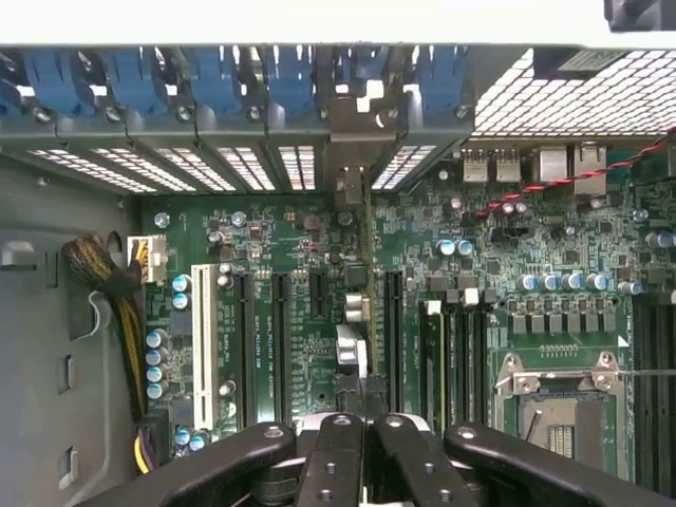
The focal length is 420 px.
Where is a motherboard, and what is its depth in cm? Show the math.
Position in the image: (493, 321)
Edges: (145, 298), (636, 324)
Size in pixels = sqrt((636 - 145)^2 + (324 - 298)^2) = 492 px
True size: about 27.8 cm
Distance = focal length * true size / size in pixels = 420 * 27.8 / 492 = 23.7 cm
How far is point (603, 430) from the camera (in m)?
0.236
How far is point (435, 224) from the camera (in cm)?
23.3
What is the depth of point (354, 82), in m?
0.121
